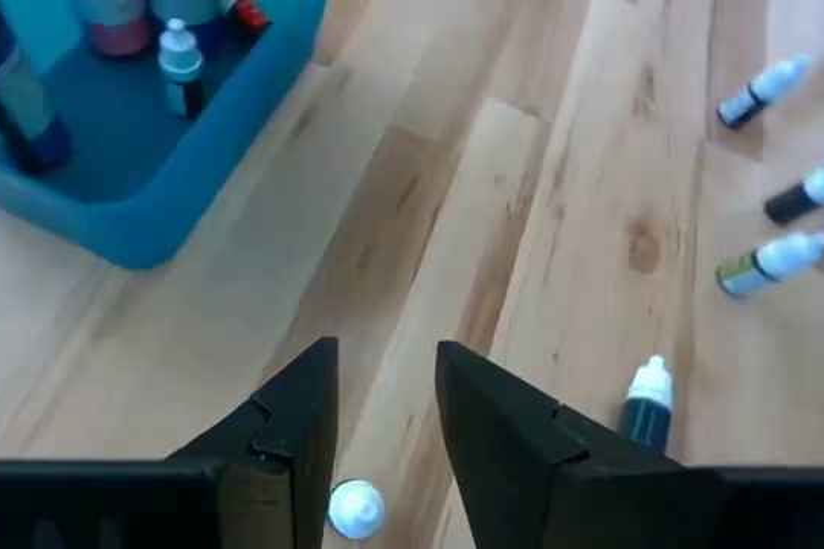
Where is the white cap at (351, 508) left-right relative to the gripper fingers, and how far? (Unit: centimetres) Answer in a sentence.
I need to move sideways to line up with the white cap at (351, 508), and the move is 1.0 centimetres left.
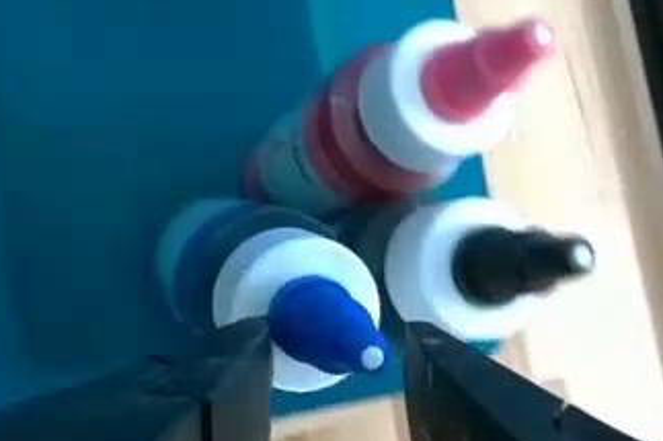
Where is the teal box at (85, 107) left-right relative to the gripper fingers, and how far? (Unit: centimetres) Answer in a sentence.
I need to move sideways to line up with the teal box at (85, 107), and the move is 7.0 centimetres left.
